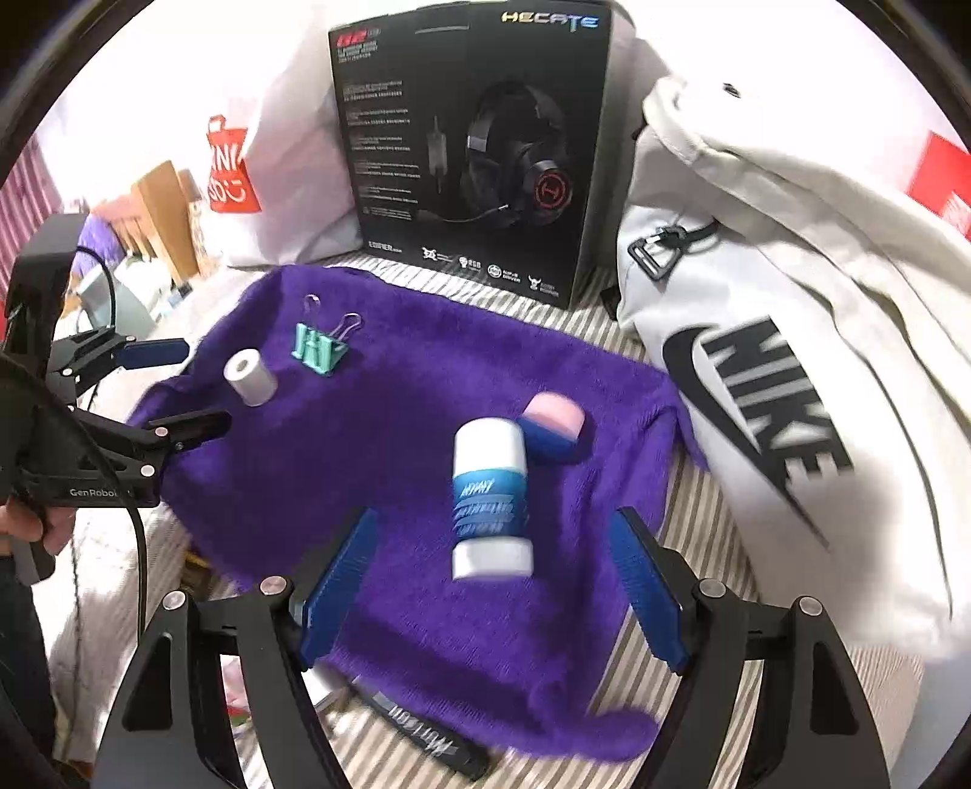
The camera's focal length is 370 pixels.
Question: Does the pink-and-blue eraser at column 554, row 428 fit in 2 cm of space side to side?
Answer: No

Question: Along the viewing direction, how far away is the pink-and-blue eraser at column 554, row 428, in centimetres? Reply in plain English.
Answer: The pink-and-blue eraser at column 554, row 428 sits 20.1 cm from the camera.

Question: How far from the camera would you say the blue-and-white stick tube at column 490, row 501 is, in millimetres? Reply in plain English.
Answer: The blue-and-white stick tube at column 490, row 501 is at a depth of 162 mm.

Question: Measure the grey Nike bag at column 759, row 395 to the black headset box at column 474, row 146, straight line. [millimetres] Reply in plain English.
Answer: Measured point to point, the grey Nike bag at column 759, row 395 and the black headset box at column 474, row 146 are 228 mm apart.

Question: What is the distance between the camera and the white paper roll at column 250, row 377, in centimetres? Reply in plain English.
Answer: The white paper roll at column 250, row 377 lies at roughly 21.5 cm from the camera.

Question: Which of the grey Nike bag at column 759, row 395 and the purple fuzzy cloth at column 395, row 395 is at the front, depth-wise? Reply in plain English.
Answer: Looking at the grey Nike bag at column 759, row 395 and the purple fuzzy cloth at column 395, row 395, what sits nearer the lens is the grey Nike bag.

